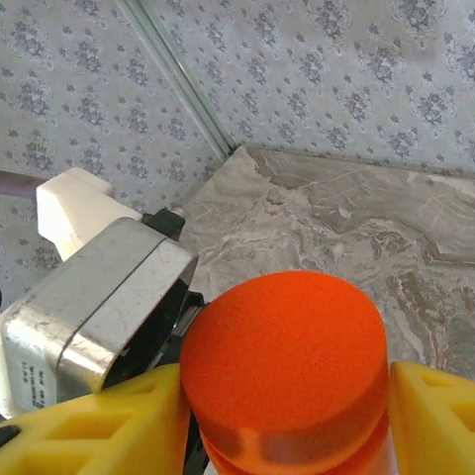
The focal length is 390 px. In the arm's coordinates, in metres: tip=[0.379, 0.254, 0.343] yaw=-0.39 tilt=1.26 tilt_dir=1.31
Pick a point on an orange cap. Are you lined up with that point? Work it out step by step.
Orange cap: pixel (283, 346)
Where the gripper would land if it went straight down: (288, 384)
Gap right in the picture ~ 0.005 m
Gap up in the picture ~ 0.001 m
Picture right, in the arm's axes = (cos(yaw), sin(yaw)) = (cos(-0.39), sin(-0.39)) = (0.925, -0.380)
Picture up, in the arm's axes = (-sin(yaw), cos(yaw)) = (0.380, 0.925)
Move = gap right * picture right + gap up * picture up = 0.005 * (0.925, -0.380) + 0.001 * (0.380, 0.925) = (0.005, -0.001) m
Target = tip + move = (0.379, 0.254) + (0.005, -0.001) = (0.384, 0.253) m
Length of the move = sqrt(0.005**2 + (-0.001)**2) = 0.005 m
Lined up (within 0.02 m)? 0.005 < 0.02, so yes
